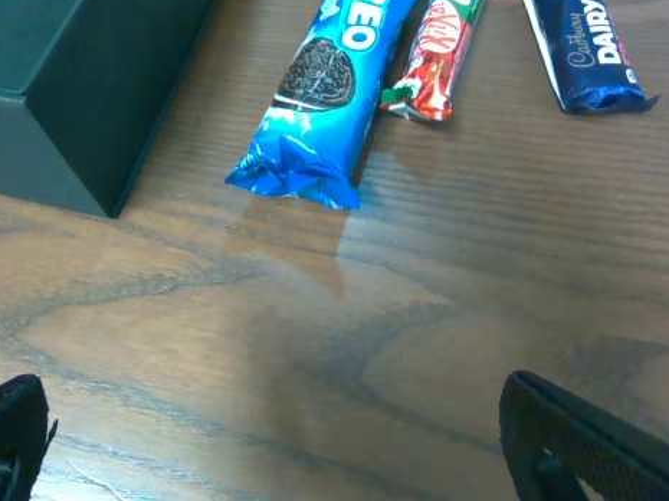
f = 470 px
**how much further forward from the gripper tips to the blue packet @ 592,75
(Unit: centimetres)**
15.2

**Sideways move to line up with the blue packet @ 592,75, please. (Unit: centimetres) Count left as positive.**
-14.8

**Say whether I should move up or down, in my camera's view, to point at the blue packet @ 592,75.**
up

